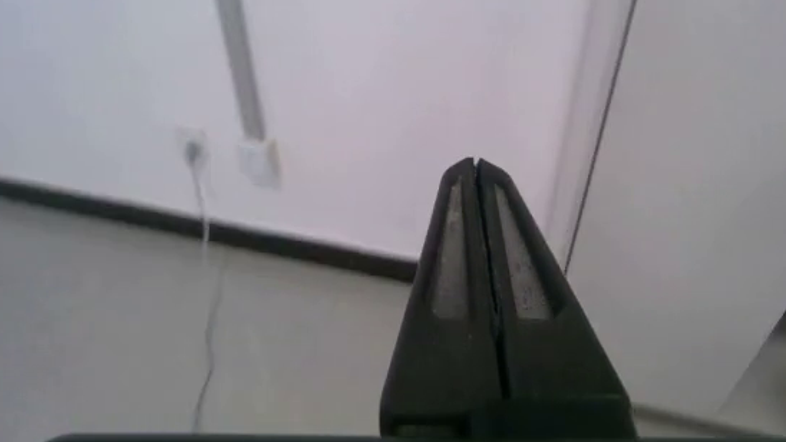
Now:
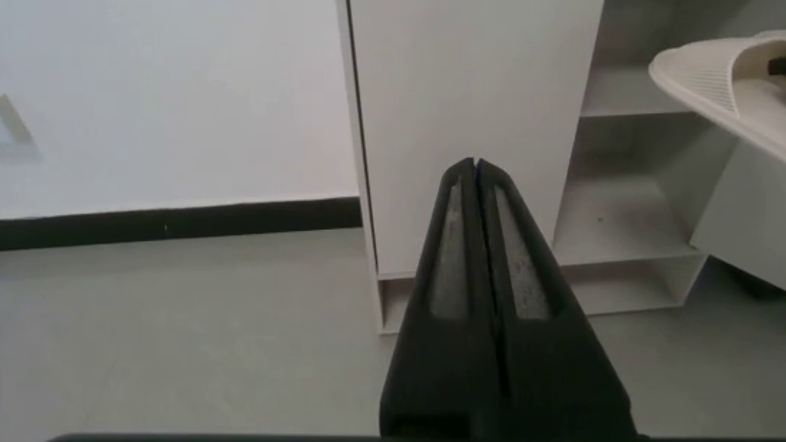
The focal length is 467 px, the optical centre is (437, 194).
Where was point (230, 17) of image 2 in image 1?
[456, 112]
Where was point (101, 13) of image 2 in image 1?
[357, 95]
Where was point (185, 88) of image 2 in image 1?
[403, 159]
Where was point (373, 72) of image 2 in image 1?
[592, 224]
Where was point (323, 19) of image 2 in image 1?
[535, 126]
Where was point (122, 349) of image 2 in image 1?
[310, 359]
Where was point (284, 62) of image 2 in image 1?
[491, 154]
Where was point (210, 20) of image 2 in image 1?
[439, 112]
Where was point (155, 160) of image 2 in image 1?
[363, 207]
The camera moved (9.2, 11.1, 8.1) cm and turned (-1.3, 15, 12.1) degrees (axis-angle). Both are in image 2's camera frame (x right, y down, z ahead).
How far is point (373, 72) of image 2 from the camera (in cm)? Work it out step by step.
In image 1: (592, 224)
Lens distortion: small
With the camera's turn undone = (592, 224) rotated by (1.3, -15, -12.1) degrees = (467, 193)
Parallax in y = 193 - 72 = 121 px
Pixels from centre = 193 - 194 = -1 px
Depth = (focal length * move down - pixels from centre * move ahead) / parallax = (467 * 11.1 - (-1) * 8.1) / 121 = (5183.7 - (-8.1)) / 121 = 5191.8 / 121 = 42.9 cm
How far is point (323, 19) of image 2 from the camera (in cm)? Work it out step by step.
In image 1: (535, 126)
Lens distortion: small
With the camera's turn undone = (535, 126) rotated by (1.3, -15, -12.1) degrees = (395, 110)
Parallax in y = 110 - 19 = 91 px
Pixels from centre = 110 - 194 = -84 px
Depth = (focal length * move down - pixels from centre * move ahead) / parallax = (467 * 11.1 - (-84) * 8.1) / 91 = (5183.7 - (-680.4)) / 91 = 5864.1 / 91 = 64.4 cm
